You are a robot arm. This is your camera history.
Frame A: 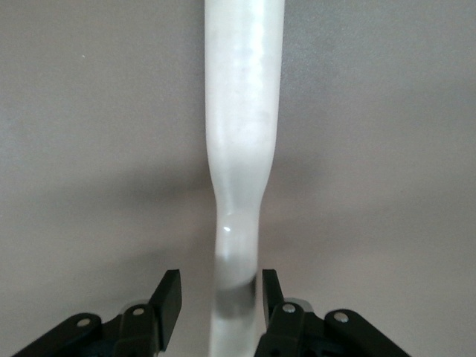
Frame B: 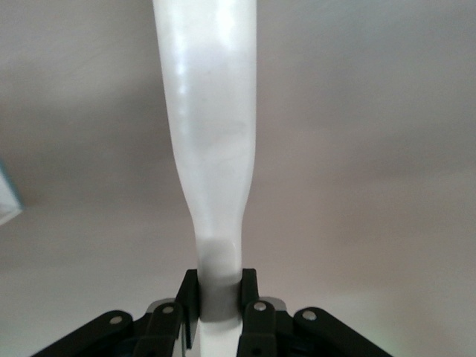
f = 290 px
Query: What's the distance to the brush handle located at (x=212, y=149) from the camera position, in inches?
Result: 5.6 in.
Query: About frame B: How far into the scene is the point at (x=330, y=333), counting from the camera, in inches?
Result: 3.9 in.
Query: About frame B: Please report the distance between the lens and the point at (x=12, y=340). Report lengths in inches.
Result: 16.9 in.
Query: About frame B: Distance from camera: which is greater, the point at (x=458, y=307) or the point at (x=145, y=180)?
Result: The point at (x=458, y=307).
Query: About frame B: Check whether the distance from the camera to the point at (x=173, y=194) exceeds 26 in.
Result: Nope.
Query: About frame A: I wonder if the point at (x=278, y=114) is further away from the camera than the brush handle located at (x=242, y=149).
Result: Yep.
